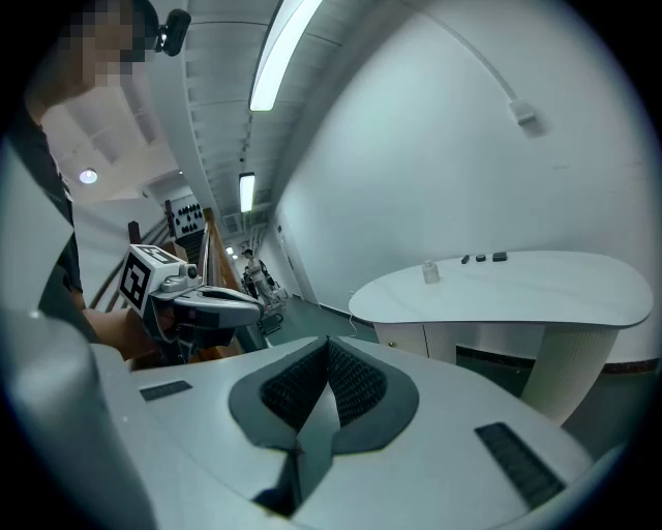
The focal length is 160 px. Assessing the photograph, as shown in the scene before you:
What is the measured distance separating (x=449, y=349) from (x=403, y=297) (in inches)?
13.67

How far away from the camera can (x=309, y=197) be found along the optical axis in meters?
1.804

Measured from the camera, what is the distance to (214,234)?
6.662 feet

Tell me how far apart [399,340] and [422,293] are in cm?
21.6

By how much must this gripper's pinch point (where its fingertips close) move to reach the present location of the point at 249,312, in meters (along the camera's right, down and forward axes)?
(-0.090, 0.004, 0.063)

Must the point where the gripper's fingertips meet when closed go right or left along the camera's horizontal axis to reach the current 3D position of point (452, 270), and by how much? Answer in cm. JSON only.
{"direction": "right", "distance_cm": 58.6}

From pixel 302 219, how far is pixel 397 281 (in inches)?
68.53

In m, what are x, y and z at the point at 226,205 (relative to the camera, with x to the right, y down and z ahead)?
(-2.013, -1.116, 2.564)

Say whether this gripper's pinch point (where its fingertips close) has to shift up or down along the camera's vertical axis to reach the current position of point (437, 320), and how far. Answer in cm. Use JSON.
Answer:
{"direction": "down", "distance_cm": 11.5}

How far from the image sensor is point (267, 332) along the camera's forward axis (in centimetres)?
244.1

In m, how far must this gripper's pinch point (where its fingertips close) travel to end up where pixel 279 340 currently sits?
2.447

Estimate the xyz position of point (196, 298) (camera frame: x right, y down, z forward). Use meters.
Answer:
(-0.159, 0.041, 0.148)

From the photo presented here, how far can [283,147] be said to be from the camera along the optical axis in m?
1.819

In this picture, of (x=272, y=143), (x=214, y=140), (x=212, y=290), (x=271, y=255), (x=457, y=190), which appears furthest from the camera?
(x=271, y=255)

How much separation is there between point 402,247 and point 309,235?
4.629 ft

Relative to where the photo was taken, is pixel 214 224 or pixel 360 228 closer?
pixel 360 228

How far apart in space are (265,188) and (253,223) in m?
1.257

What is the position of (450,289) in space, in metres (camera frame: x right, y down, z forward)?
(0.457, 0.098, 0.511)

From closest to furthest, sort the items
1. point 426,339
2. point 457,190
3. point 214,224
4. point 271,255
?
point 426,339 < point 457,190 < point 214,224 < point 271,255

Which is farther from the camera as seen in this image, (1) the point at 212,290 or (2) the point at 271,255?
(2) the point at 271,255

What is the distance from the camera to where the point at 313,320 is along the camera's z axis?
8.085 feet

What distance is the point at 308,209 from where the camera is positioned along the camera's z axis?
194.4 centimetres

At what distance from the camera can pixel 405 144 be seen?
29.00 inches

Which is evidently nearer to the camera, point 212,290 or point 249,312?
point 249,312

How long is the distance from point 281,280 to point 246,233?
69.54 inches

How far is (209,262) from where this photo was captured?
3.790ft

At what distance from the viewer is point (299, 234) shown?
8.038ft
